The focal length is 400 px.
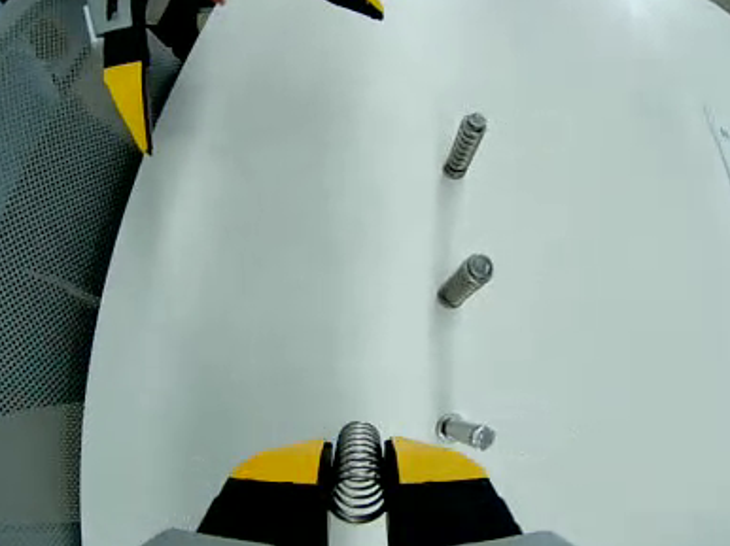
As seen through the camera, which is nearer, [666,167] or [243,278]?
[243,278]

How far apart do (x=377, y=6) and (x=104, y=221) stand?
0.811 ft

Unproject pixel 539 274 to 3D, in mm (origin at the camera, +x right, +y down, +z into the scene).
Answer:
(115, 2, 245)

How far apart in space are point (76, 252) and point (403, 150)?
0.819 feet

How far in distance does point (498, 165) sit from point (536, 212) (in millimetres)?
44

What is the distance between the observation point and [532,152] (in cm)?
27.5

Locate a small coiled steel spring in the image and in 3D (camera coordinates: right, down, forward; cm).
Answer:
(358, 486), at (-0.2, 6.0, 10.0)

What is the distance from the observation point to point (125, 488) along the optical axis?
188 mm

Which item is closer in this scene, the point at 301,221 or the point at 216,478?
the point at 216,478

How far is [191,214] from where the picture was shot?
244mm

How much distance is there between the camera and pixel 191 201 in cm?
24.7

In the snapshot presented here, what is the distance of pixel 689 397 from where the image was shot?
222 millimetres

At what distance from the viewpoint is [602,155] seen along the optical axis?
0.920 ft

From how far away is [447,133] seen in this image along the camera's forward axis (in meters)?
0.275

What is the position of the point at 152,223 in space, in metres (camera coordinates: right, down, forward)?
(-0.143, -0.032, 0.241)

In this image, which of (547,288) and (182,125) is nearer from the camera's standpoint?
(547,288)

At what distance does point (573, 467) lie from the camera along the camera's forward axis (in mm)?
208

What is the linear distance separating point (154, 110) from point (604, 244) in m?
0.369
